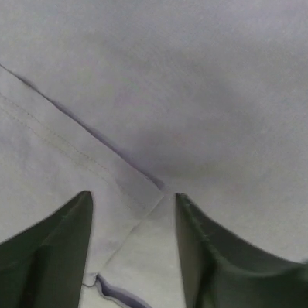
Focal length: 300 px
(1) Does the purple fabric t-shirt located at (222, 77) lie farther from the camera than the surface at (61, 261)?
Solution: yes
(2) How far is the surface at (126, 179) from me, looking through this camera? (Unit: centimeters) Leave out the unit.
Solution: 17.5
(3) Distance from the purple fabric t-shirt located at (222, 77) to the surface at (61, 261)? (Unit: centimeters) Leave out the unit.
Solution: 10.7
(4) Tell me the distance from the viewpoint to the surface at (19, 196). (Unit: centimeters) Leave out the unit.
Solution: 19.7
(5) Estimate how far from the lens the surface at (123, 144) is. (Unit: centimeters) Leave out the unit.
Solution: 16.8
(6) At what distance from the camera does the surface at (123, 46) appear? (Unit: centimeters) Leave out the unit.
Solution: 15.0
